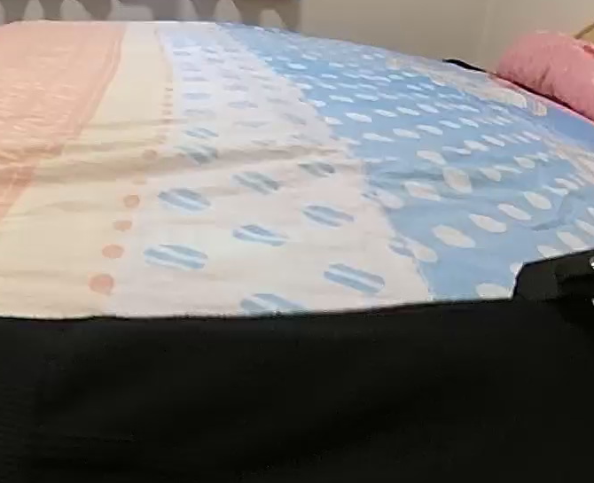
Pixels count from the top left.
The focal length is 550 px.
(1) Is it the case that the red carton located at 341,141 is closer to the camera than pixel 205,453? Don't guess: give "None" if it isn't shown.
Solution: None
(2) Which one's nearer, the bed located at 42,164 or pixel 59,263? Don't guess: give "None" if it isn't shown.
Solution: pixel 59,263
